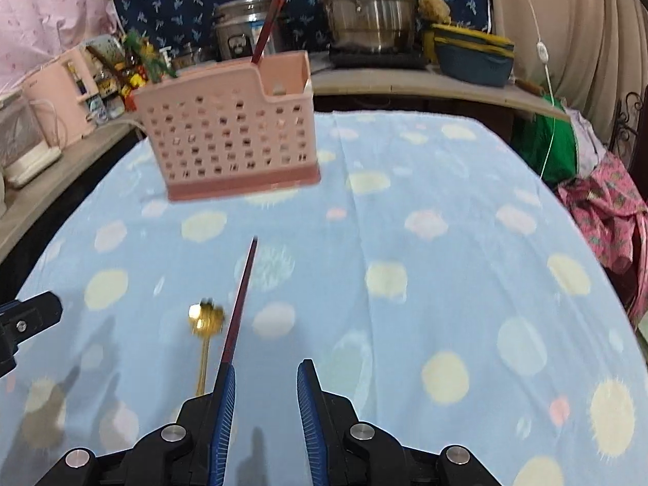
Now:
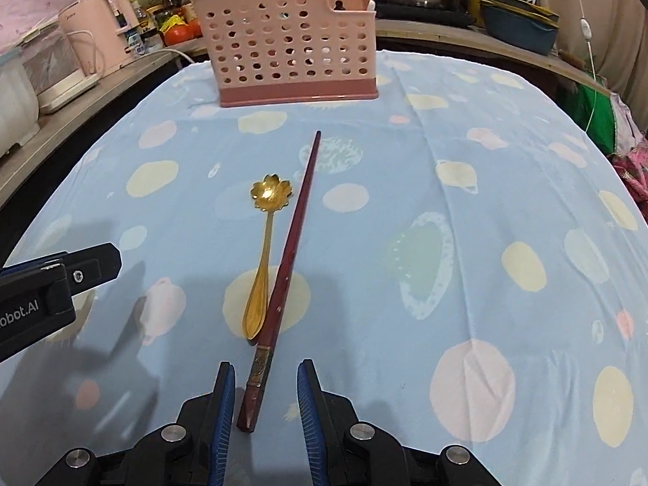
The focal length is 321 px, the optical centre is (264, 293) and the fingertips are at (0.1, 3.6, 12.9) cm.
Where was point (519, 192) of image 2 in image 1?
[453, 288]
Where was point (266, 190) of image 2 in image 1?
[201, 319]
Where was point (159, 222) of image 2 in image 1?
[113, 342]
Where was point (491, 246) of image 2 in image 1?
[412, 361]
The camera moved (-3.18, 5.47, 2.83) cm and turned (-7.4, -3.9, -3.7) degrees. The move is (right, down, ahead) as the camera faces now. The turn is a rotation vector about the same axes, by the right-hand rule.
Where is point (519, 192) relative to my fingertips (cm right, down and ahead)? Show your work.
Match in image 1: (453, 288)
Lens distortion: too large to triangulate
Estimated depth ≈ 17.4 cm
Right of the camera ≈ 19.1 cm
Down from the camera ≈ -7.6 cm
Offset = (right, down, depth) - fingertips = (19.1, -7.6, 17.4) - (0.1, 3.6, 12.9) = (19.0, -11.2, 4.5) cm
Between the fingers? no
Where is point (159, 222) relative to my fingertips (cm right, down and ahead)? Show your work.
Match in image 1: (113, 342)
Lens distortion: too large to triangulate
Estimated depth ≈ 22.6 cm
Right of the camera ≈ -7.9 cm
Down from the camera ≈ -5.3 cm
Offset = (right, down, depth) - fingertips = (-7.9, -5.3, 22.6) - (0.1, 3.6, 12.9) = (-8.0, -8.9, 9.7) cm
Between the fingers? no
